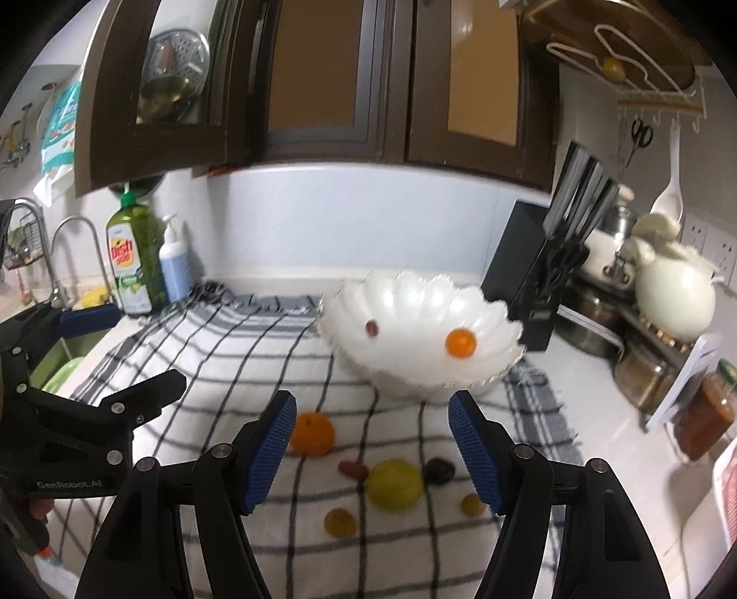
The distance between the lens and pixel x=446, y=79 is 40.2cm.
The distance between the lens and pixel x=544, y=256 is 33.3cm.
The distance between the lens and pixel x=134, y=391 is 9.2cm.
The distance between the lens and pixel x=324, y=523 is 18.2cm.
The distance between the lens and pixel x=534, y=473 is 6.2cm.
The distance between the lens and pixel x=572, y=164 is 23.7cm.
